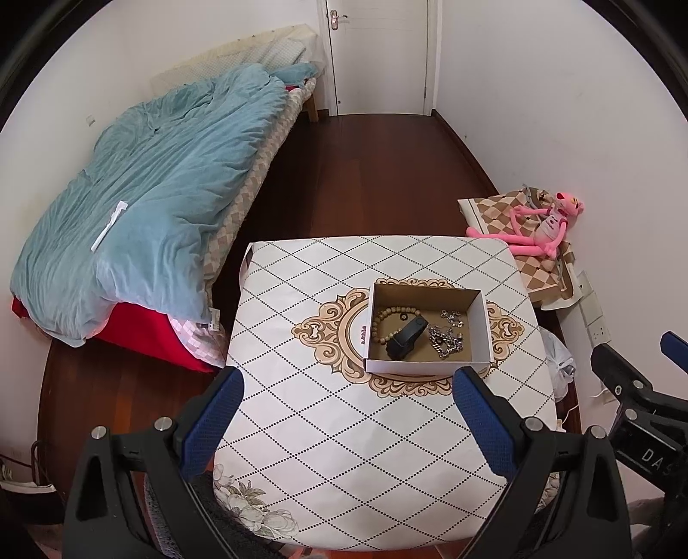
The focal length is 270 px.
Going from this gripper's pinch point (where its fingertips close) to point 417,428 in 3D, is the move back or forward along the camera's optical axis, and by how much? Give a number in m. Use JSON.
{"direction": "forward", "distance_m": 0.217}

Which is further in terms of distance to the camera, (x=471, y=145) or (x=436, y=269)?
(x=471, y=145)

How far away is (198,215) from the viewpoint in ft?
1.629

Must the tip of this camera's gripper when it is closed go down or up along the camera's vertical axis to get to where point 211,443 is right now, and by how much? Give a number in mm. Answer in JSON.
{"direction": "down", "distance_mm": 21}

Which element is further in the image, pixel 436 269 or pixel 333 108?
pixel 333 108

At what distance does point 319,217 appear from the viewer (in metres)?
1.273

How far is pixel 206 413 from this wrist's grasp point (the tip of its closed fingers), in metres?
0.073

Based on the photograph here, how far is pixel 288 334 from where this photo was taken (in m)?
0.444

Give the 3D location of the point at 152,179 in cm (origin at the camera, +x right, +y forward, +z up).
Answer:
(-62.1, 62.2, 36.3)

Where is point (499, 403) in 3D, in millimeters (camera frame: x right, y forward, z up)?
(56, 79, -41)

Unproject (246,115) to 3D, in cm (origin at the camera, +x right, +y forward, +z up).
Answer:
(-37.3, 77.2, 65.9)

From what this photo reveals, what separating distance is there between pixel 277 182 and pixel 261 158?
691 mm

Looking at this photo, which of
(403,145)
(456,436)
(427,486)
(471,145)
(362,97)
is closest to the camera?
(427,486)

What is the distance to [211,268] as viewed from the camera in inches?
22.74

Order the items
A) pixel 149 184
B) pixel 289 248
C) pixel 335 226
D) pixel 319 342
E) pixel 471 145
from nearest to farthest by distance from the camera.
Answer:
pixel 319 342, pixel 289 248, pixel 149 184, pixel 335 226, pixel 471 145

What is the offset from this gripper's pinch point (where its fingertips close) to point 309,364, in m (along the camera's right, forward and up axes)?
(-0.059, 0.283, -0.082)

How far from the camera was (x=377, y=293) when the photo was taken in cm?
42.3

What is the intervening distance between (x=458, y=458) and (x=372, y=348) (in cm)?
22.8

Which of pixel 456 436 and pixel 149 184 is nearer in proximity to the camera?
pixel 456 436

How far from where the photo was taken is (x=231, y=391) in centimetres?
9.9

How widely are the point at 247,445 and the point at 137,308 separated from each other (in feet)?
1.320

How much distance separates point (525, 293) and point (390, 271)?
290mm

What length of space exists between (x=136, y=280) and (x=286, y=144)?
1.784m

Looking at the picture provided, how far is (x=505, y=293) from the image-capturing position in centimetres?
45.7

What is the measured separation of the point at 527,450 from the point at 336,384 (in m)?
0.358

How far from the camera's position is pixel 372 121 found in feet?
6.378

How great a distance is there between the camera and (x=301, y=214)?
1.292m
